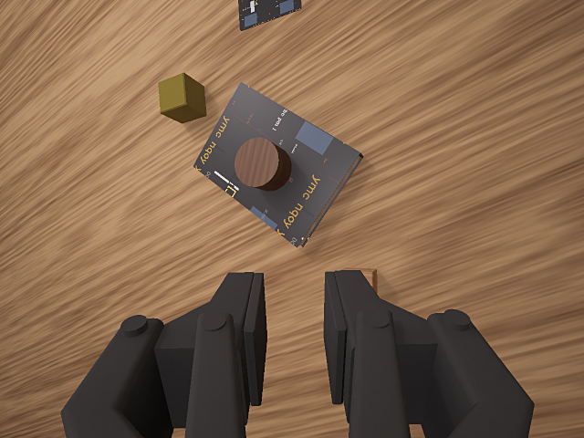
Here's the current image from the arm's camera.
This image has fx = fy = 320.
**Question:** How far from the camera would you say the block near (182, 99) is, in centimetres?
**Answer:** ~39 centimeters.

**Question:** How far from the camera would you say the point at (255, 251) is, in centimetres?
**Answer:** ~39 centimeters.

**Question:** How far from the camera would you say the point at (256, 267) is, in centimetres?
**Answer:** ~38 centimeters.

